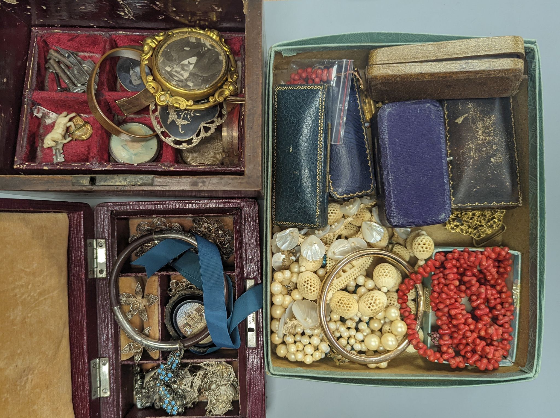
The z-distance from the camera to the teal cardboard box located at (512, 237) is 270 millimeters.
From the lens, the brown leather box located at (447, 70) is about 236 millimeters away.
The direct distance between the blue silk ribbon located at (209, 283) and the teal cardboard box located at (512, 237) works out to 205 millimeters.
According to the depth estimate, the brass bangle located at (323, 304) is 250 millimeters from the camera.
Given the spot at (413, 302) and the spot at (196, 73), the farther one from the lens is the spot at (413, 302).
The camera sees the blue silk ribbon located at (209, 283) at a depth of 244 millimeters.
